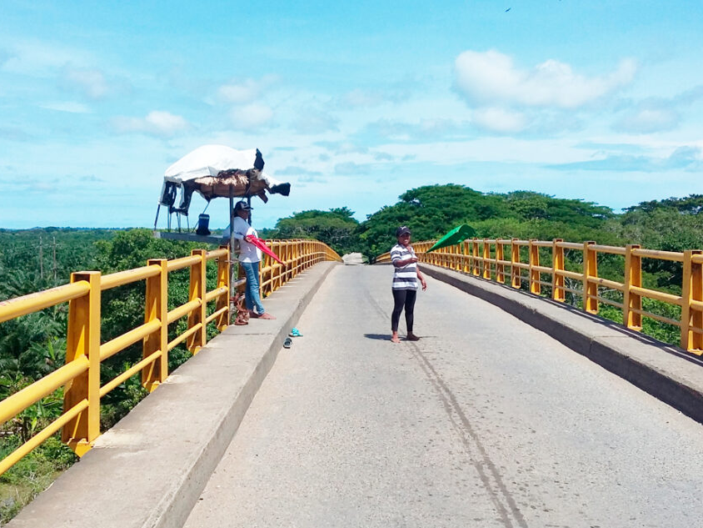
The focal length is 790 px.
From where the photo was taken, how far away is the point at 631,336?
1034cm

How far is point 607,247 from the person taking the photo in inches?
478

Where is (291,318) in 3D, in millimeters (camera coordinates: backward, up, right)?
(-12963, -885, -975)

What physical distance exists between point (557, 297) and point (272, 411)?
9144mm

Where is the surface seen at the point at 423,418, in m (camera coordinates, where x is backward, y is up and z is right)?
(-7.01, -1.36, 0.63)

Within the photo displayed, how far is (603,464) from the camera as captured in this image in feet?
18.7

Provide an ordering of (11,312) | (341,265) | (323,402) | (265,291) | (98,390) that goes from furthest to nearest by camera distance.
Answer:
(341,265) > (265,291) > (323,402) > (98,390) > (11,312)

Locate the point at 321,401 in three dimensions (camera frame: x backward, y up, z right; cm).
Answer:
(-773, -134, -30)

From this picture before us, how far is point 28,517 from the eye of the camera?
157 inches

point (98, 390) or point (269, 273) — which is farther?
point (269, 273)

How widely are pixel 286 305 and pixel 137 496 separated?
1014 centimetres

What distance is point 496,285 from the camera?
65.0 feet

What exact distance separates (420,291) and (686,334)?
40.4 feet

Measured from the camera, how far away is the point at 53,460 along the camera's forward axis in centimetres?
2140

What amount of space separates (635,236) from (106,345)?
167 feet

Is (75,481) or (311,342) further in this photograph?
(311,342)

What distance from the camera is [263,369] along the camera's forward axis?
347 inches

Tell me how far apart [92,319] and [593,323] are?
847 cm

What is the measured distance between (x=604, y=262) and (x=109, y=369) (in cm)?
2623

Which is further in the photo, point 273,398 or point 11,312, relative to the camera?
point 273,398

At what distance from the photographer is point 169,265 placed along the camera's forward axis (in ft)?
24.8

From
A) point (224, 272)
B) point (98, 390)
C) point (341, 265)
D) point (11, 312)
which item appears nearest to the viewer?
point (11, 312)

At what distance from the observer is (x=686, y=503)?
490cm
